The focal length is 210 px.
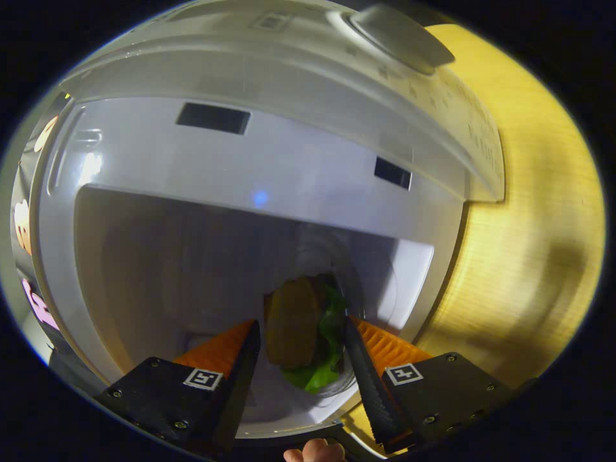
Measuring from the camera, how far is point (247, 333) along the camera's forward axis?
0.109 m

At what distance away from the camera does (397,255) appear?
0.458ft

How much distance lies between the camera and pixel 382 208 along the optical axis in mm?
90

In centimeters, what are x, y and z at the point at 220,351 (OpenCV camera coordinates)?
(-4.4, 7.0, 8.3)

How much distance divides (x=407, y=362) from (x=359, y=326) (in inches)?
2.03

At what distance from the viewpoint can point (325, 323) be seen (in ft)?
0.421

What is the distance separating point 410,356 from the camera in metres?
0.076

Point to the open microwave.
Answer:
(243, 192)

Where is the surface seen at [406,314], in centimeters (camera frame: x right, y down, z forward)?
(7.1, 6.7, 12.7)

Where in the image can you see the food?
(301,328)

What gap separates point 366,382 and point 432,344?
0.375 feet

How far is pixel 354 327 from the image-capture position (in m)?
0.120

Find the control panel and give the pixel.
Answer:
[461,122]

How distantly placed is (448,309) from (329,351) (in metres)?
0.106

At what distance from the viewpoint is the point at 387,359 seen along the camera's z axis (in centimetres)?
7.7

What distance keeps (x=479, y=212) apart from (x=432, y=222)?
0.219ft

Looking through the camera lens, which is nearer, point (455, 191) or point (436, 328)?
point (455, 191)

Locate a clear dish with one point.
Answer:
(341, 384)

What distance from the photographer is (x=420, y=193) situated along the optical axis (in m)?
0.099

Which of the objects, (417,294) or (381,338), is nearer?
(381,338)

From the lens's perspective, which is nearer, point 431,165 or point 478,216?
point 431,165
